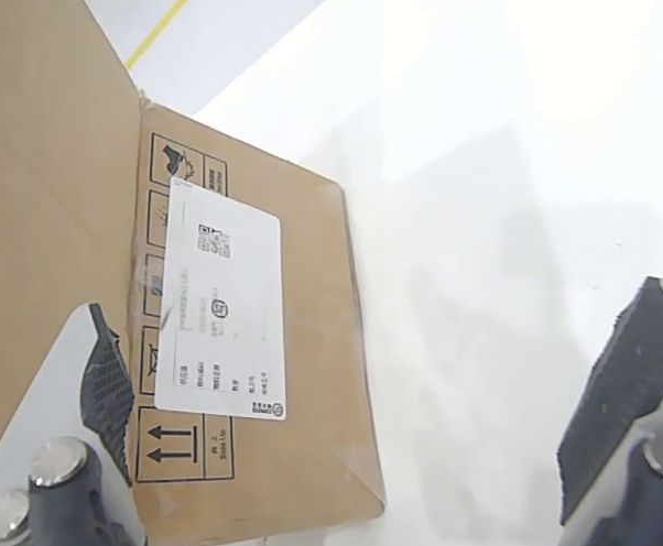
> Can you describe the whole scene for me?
A brown cardboard box with a flap or panel at the left lies on a smooth white surface. The box has a white label with a QR code and a column of printed handling symbols. Dark gripper fingertips show at the left and right edges of the photo.
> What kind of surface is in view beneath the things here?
A plain, smooth white surface
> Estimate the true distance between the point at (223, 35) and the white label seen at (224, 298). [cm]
214.3 cm
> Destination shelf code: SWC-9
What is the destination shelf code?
The destination shelf code is SWC-9.
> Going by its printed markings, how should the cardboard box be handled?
Keep it upright, following the arrows
